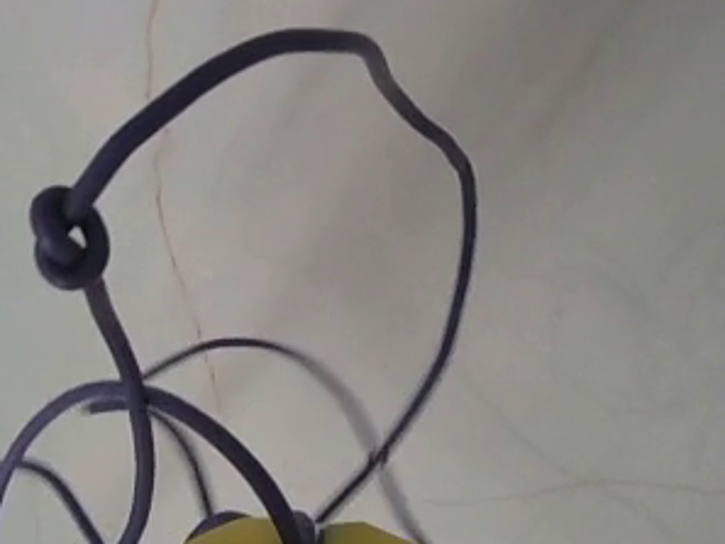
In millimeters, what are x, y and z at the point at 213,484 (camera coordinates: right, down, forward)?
(-39, 55, 251)

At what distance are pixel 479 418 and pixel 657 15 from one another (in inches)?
3.32

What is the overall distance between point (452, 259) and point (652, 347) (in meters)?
0.043

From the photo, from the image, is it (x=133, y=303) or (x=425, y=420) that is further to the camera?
(x=133, y=303)

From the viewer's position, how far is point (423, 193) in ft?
0.648

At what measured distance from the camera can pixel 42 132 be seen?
0.279m

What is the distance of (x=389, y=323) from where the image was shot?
0.208 metres

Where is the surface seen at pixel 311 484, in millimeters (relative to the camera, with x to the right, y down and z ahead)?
(-12, 50, 229)

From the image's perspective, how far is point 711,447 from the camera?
16.9cm

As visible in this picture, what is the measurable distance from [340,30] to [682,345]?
95 mm

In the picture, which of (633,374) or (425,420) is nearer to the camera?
(633,374)

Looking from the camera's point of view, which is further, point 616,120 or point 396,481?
point 396,481

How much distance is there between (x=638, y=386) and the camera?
175 millimetres

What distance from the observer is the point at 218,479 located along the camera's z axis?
9.86 inches

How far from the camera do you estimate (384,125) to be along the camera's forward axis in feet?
0.660

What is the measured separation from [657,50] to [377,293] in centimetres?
7.8

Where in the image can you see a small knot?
[62, 240]

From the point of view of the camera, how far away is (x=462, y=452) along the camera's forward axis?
0.658ft
